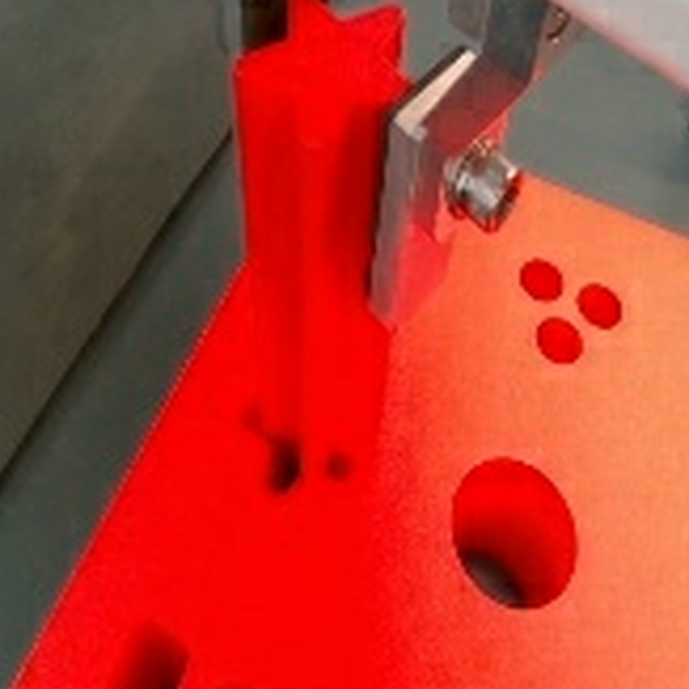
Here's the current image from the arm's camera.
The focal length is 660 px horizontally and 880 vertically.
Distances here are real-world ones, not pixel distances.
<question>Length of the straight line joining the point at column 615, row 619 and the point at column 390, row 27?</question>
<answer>Approx. 131 mm</answer>
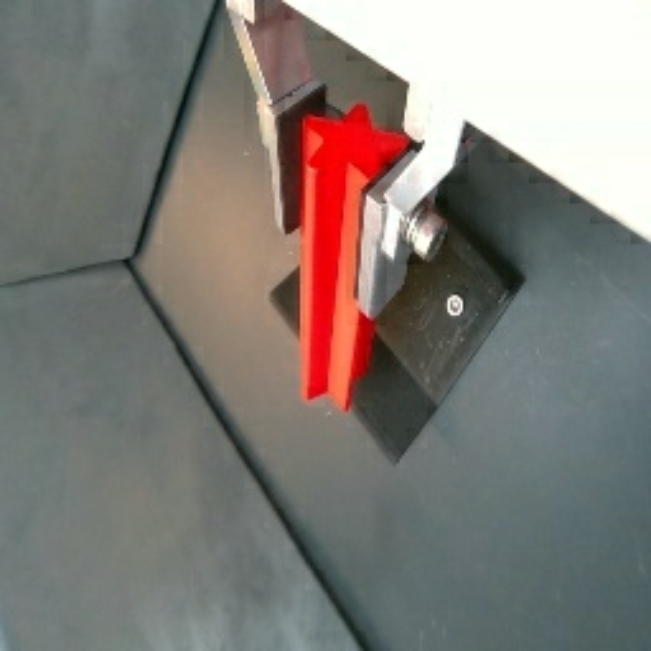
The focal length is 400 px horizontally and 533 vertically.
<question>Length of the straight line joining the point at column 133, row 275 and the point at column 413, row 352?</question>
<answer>Approx. 307 mm</answer>
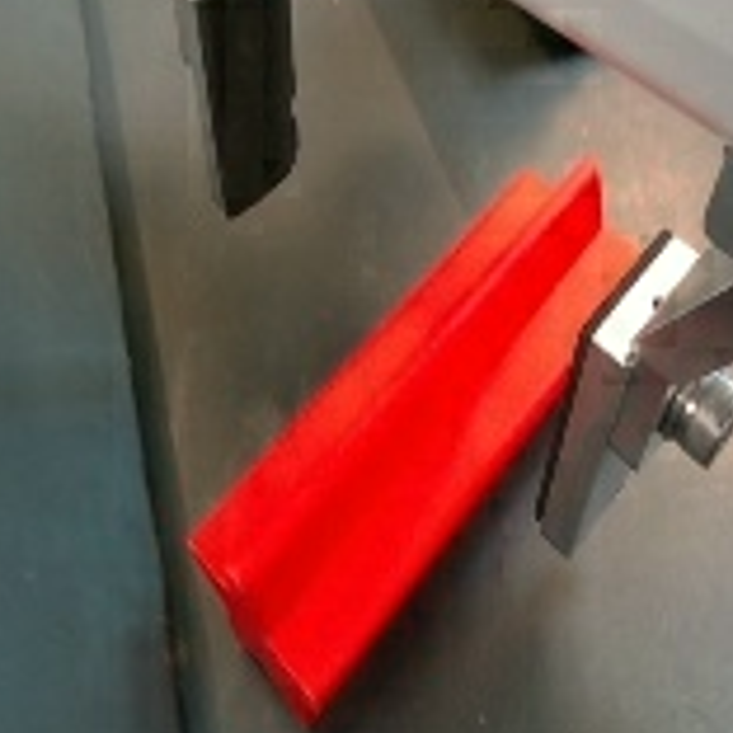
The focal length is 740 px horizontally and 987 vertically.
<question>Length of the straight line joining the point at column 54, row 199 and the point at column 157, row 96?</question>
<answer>Approx. 65 mm</answer>
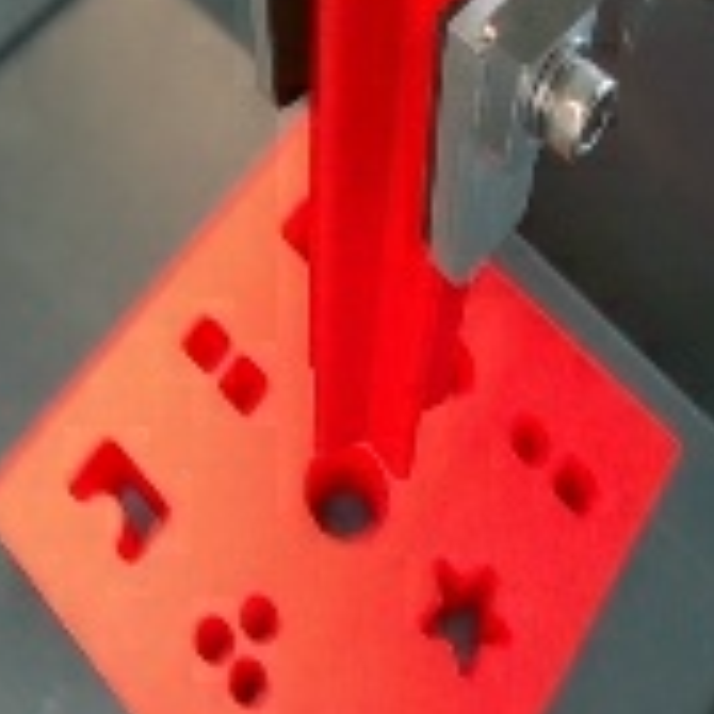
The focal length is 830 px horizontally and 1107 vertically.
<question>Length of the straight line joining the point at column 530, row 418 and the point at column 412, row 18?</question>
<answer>Approx. 288 mm</answer>
